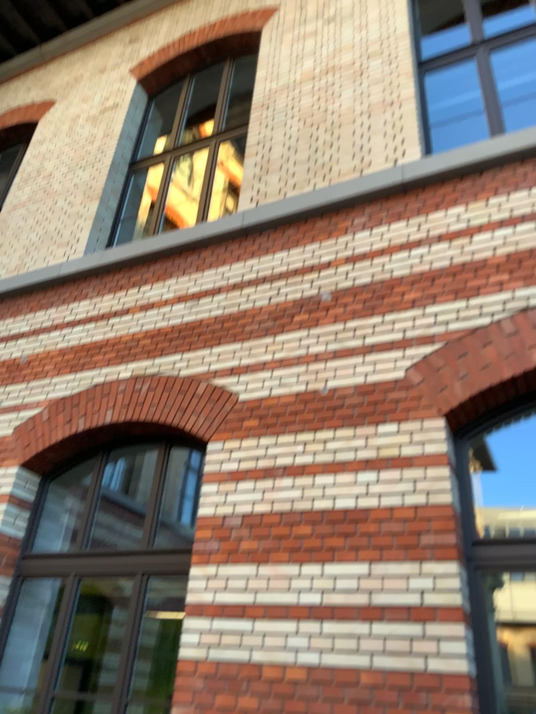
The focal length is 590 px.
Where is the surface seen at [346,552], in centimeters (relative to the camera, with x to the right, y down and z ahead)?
(43, 109, 316)

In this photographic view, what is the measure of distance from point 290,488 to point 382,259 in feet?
5.59

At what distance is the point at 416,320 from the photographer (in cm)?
372

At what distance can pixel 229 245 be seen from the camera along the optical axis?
4.85 metres

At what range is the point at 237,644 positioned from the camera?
3.13 metres

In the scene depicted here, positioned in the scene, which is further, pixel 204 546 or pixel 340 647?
pixel 204 546

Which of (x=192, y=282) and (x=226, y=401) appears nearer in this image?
(x=226, y=401)

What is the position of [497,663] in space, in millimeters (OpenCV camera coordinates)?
(1046, 1430, 2678)

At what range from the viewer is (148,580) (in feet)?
12.6

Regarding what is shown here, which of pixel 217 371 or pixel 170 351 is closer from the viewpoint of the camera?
pixel 217 371

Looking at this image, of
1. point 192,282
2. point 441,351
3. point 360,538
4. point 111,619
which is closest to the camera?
point 360,538

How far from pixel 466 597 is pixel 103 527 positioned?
261cm

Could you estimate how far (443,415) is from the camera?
331cm

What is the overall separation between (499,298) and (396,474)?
1.24 m

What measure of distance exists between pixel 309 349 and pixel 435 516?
1366 mm

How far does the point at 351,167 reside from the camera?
4.77 metres

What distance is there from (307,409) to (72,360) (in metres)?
2.30

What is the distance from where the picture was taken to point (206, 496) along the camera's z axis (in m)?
3.71

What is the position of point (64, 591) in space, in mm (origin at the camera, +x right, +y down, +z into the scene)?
(-1391, 1659, 4039)

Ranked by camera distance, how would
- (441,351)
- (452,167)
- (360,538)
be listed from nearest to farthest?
(360,538)
(441,351)
(452,167)

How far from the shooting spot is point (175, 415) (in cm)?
420

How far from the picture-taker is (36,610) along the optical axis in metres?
4.18

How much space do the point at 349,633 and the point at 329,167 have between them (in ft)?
11.4
